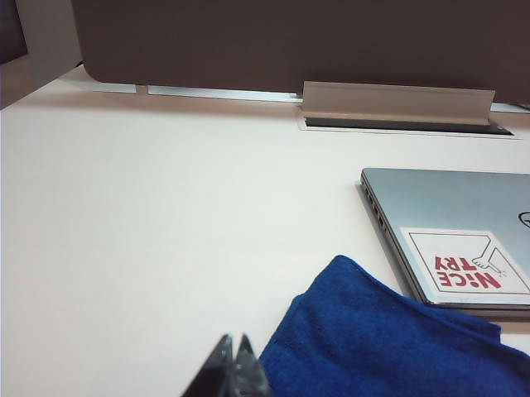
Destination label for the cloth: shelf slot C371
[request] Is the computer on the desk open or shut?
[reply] It is shut.
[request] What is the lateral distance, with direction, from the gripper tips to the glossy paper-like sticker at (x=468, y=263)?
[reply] 17.7cm to the right
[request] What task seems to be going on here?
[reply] The gripper seems to be handling a blue cloth, perhaps to wipe the laptop or the desk.
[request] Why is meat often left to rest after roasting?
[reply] Resting lets the juices settle back through the meat, so less runs out when it is cut.
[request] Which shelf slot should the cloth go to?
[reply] The cloth should go to shelf slot C371.
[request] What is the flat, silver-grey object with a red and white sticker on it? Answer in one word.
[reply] Laptop
